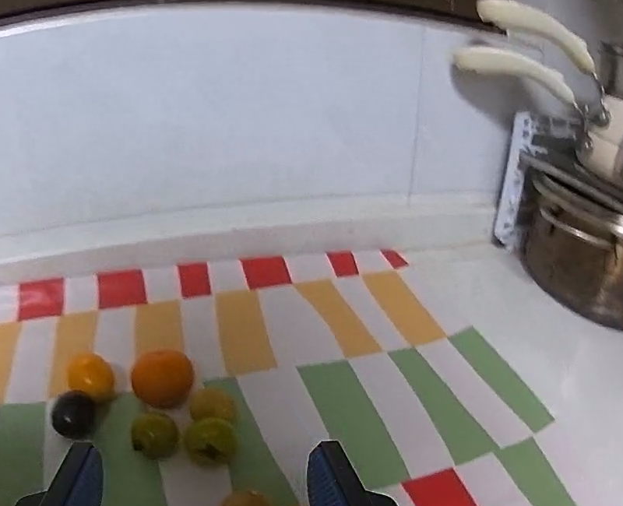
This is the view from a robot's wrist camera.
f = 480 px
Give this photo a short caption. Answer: Small fruits on a striped cloth
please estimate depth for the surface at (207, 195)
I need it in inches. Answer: 17.1 in.
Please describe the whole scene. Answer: Several small round fruits in orange, green and dark colours sit on a cloth patterned with red, yellow, green and white blocks, laid over a white counter. A pale wall runs behind it, and metal cookware and items with cream handles are stacked on the right. The two dark tips of a gripper show at the bottom edge.
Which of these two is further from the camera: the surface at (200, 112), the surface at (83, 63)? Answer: The surface at (200, 112).
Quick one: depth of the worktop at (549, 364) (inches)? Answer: 14.6 in.
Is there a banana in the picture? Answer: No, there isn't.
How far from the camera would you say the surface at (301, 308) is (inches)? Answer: 16.1 in.
